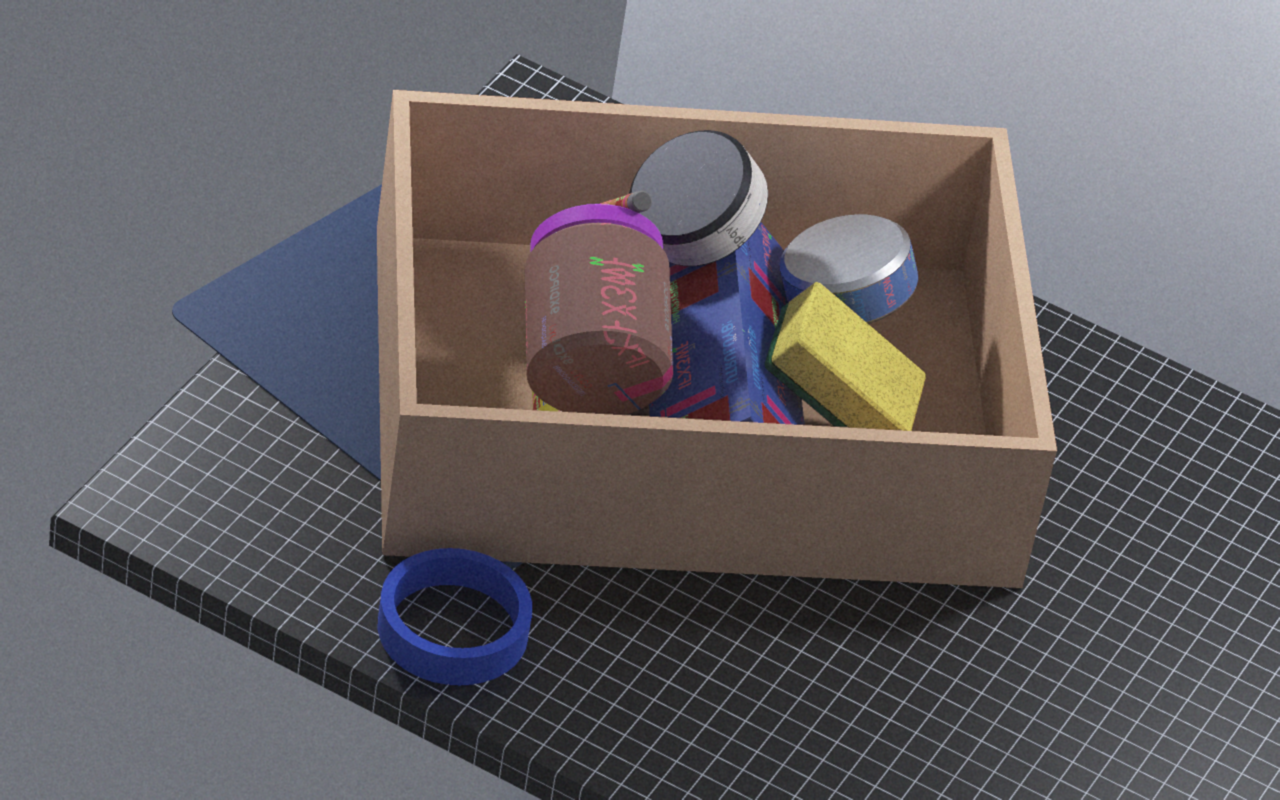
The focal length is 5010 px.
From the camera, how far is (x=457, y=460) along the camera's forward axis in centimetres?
302.3

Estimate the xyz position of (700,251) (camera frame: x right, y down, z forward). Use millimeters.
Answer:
(38, -93, 3150)

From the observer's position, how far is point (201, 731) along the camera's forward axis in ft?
13.112

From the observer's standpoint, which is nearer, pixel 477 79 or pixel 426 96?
pixel 426 96

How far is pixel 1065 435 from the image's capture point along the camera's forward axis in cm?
323.3

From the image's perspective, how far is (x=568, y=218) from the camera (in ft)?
10.149

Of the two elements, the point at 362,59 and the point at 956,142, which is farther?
the point at 362,59

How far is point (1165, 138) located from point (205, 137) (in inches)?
51.45

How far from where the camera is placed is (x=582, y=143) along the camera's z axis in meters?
3.236

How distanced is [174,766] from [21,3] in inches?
37.36

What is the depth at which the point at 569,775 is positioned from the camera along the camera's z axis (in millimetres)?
2965

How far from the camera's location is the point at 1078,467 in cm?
321.2

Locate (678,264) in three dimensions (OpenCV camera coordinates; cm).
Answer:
(2.4, -8.6, 317.0)

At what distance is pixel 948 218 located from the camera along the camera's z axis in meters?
3.297

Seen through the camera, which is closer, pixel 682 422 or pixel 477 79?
pixel 682 422

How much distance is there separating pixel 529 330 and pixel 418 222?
9.05 inches

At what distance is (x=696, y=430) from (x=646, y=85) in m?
0.702
